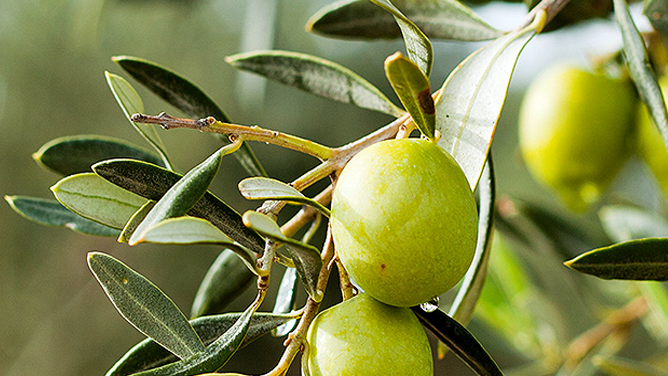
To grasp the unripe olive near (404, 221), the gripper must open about 22 millimeters.
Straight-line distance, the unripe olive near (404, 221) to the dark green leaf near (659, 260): 50 millimeters.
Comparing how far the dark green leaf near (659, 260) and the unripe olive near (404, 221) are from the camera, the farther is the dark green leaf.
